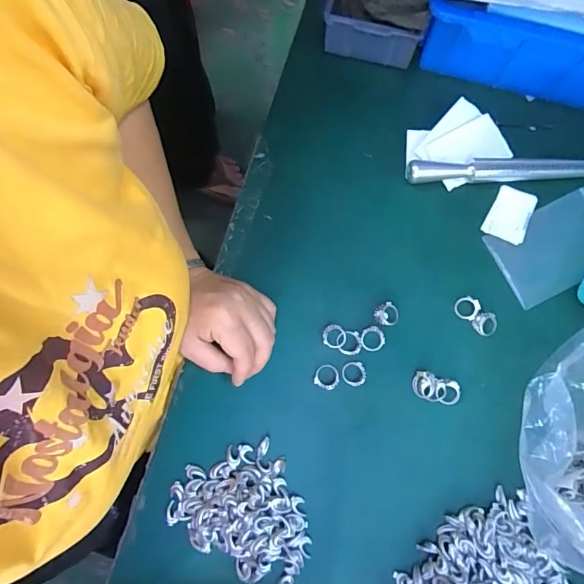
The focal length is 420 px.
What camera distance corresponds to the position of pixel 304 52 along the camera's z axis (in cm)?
43.9

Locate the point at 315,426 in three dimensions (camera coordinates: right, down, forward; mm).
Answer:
(21, 123, 381)

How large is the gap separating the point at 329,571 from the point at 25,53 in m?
0.416

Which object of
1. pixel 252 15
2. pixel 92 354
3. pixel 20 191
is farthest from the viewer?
pixel 252 15

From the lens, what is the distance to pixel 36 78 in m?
0.172

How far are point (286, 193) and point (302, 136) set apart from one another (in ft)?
0.207

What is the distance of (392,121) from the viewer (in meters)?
0.426

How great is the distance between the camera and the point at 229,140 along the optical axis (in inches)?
46.01

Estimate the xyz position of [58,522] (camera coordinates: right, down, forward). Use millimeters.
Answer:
(-142, 141, 256)

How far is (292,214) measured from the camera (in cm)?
41.5

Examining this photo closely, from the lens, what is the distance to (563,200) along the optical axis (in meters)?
0.414

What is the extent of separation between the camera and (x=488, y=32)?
0.366 metres

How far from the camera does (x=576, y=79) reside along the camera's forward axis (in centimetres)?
39.1

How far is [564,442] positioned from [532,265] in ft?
0.643

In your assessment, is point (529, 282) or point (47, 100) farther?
point (529, 282)

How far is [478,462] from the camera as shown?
1.231 feet

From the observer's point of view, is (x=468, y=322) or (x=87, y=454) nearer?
(x=87, y=454)

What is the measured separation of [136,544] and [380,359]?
0.269 m

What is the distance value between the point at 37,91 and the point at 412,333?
0.333 metres

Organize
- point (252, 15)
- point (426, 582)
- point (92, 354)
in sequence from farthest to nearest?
point (252, 15)
point (426, 582)
point (92, 354)

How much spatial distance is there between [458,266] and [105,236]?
319 mm

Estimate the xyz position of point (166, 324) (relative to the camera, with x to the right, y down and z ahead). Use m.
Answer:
(-0.088, 0.023, 0.294)

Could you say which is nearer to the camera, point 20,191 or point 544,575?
point 20,191
